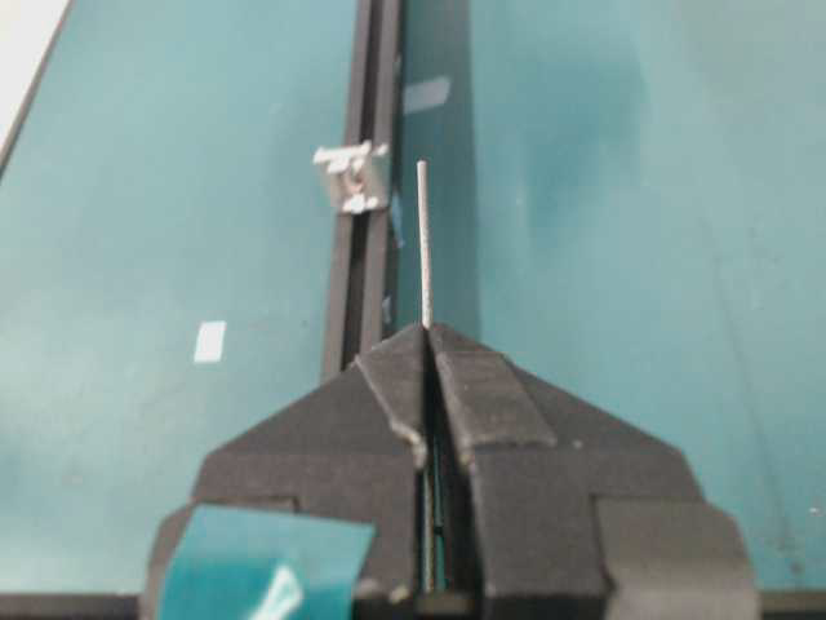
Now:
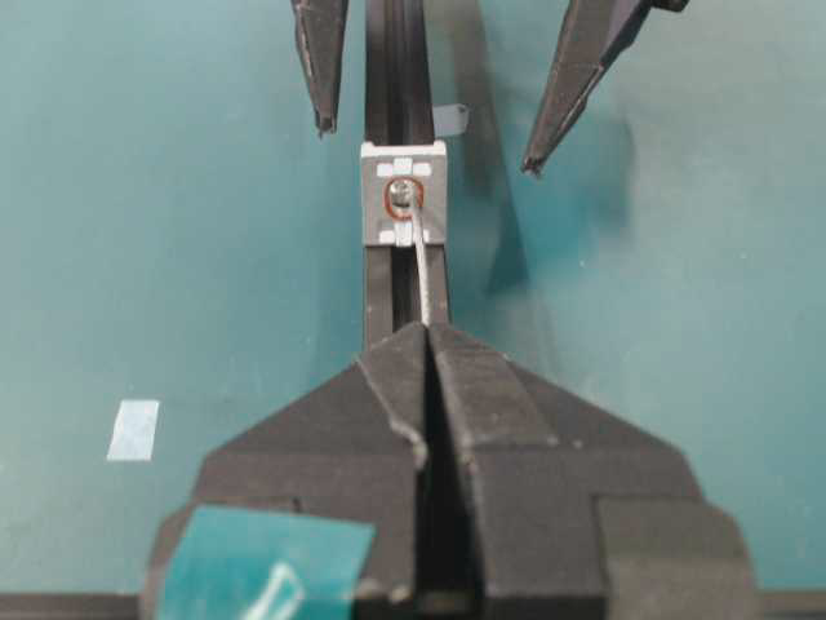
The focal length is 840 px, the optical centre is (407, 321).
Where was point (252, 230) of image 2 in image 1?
[286, 197]
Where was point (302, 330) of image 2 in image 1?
[316, 267]
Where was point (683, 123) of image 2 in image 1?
[619, 76]
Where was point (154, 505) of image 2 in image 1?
[221, 387]
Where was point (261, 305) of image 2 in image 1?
[290, 252]
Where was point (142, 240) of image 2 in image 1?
[214, 211]
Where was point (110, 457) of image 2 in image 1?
[195, 358]
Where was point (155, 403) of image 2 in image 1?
[222, 323]
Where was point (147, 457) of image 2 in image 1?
[219, 359]
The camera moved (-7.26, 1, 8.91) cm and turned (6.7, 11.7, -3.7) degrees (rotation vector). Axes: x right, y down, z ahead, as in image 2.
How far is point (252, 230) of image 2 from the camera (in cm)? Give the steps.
In image 1: (286, 197)
Lens distortion: small
Corrected for the turn = (286, 197) rotated by (-6.7, -11.7, 3.7) degrees = (111, 279)
Parallax in x = 111 - 252 = -141 px
Pixels from centre = 111 - 407 = -296 px
Depth = (focal length * move right - pixels from centre * move ahead) / parallax = (840 * (-7.26) - (-296) * 8.91) / (-141) = (-6098.4 - (-2637.36)) / (-141) = -3461.04 / (-141) = 24.5 cm
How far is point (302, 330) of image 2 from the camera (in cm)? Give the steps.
In image 1: (316, 267)
Lens distortion: small
Corrected for the turn = (316, 267) rotated by (-6.7, -11.7, 3.7) degrees = (137, 354)
Parallax in x = 137 - 302 = -165 px
Pixels from centre = 137 - 407 = -270 px
Depth = (focal length * move right - pixels from centre * move ahead) / parallax = (840 * (-7.26) - (-270) * 8.91) / (-165) = (-6098.4 - (-2405.7)) / (-165) = -3692.7 / (-165) = 22.4 cm
